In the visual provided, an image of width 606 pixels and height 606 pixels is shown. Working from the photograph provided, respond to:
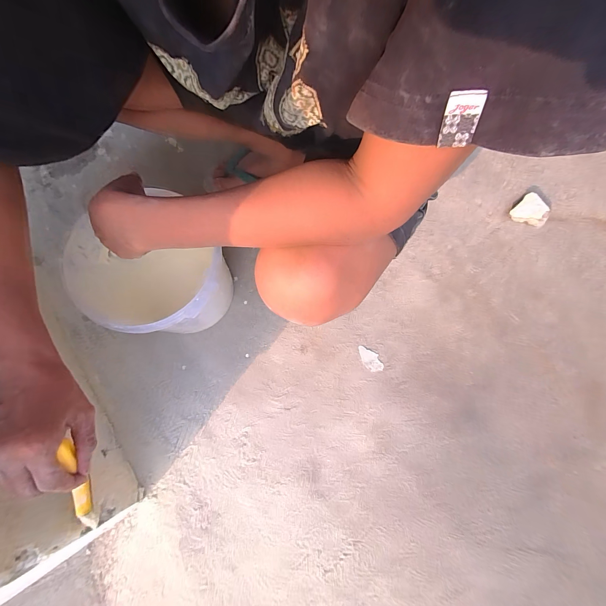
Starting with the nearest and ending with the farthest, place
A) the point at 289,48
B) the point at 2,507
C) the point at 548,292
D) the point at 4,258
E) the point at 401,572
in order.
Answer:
the point at 289,48, the point at 4,258, the point at 2,507, the point at 401,572, the point at 548,292

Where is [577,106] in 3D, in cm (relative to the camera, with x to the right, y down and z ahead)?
(12.0, -8.6, 12.4)

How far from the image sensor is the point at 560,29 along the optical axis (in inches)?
4.32

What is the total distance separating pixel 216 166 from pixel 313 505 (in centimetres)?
70.9

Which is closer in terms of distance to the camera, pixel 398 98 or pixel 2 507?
pixel 398 98

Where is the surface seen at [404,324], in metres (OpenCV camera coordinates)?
(0.209, 0.045, 0.579)

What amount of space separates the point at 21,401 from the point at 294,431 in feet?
1.282

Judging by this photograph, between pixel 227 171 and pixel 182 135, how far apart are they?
0.192 m

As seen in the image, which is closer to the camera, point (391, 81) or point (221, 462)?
point (391, 81)

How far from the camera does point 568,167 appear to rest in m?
0.672

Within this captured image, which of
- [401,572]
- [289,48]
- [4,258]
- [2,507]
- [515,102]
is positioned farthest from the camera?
[401,572]

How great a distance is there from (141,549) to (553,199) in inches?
43.51

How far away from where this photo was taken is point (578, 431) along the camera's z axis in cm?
52.7

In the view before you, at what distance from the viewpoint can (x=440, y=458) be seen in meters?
0.516

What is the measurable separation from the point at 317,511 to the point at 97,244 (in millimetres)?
572

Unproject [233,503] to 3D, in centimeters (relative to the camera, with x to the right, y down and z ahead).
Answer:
(-12.2, 35.0, 49.4)

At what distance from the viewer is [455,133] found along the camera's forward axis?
5.91 inches

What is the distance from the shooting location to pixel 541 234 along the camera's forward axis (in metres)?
0.629

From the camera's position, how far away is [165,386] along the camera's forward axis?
548 millimetres

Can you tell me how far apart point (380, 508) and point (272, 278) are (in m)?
0.475

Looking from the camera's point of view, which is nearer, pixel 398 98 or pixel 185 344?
pixel 398 98

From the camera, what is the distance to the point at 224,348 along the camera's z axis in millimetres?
564

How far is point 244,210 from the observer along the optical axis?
0.227m
